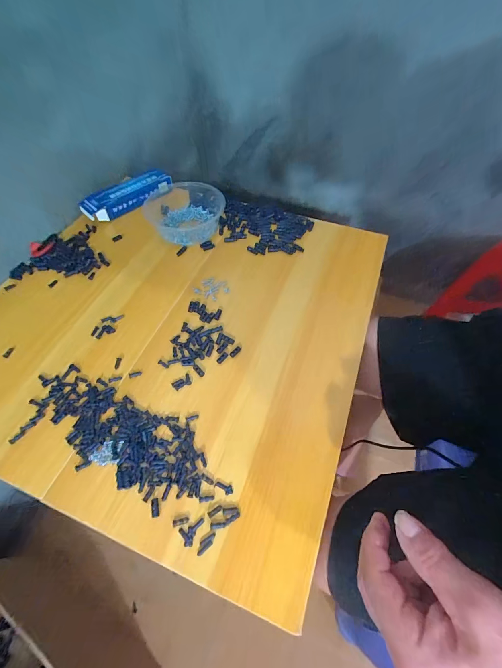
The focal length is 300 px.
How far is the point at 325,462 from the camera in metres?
0.367

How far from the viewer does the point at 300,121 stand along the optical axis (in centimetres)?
69.0

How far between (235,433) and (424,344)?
1.090 ft

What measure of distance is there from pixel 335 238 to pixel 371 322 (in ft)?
0.622

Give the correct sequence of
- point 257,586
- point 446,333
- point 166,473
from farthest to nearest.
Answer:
point 446,333, point 166,473, point 257,586

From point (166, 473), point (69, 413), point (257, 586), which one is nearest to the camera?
point (257, 586)

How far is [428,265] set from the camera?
40.03 inches

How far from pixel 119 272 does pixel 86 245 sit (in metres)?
0.096

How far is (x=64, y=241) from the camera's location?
551 millimetres

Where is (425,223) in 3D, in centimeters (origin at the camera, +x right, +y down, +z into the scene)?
(53.6, -33.8, 92.8)

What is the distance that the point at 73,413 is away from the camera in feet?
1.252

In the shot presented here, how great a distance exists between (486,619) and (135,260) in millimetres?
562

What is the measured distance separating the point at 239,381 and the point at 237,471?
0.372ft

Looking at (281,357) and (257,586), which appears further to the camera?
(281,357)

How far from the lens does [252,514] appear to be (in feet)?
1.071

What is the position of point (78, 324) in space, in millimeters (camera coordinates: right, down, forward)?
(-263, -14, 460)

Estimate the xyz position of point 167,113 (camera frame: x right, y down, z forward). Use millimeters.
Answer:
(-188, -499, 682)

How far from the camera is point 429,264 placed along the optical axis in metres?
1.014

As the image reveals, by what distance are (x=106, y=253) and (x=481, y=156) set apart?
888mm

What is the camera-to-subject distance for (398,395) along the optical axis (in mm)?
495

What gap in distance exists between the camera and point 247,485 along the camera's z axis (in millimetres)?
344

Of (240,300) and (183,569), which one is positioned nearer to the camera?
(183,569)

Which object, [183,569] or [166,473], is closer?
[183,569]
